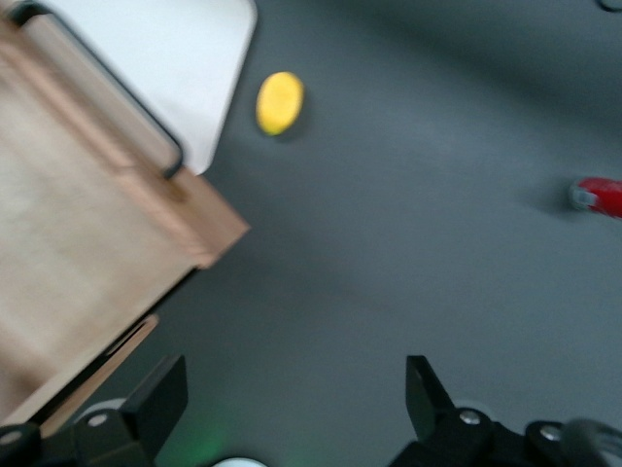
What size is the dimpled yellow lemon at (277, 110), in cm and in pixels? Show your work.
Actual size ≈ 8.4 cm
Opposite edges: (274, 135), (284, 72)
Size in pixels = √((284 − 274)² + (135 − 72)²) = 64 px
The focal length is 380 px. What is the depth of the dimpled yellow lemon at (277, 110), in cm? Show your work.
Depth = focal length × actual size / size in pixels = 380 × 8.4 / 64 = 49.9 cm
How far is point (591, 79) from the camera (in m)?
0.53
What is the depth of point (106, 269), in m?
0.38
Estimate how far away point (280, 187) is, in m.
0.57
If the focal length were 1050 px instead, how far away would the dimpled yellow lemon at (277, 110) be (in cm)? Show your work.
Depth = focal length × actual size / size in pixels = 1050 × 8.4 / 64 = 137.8 cm
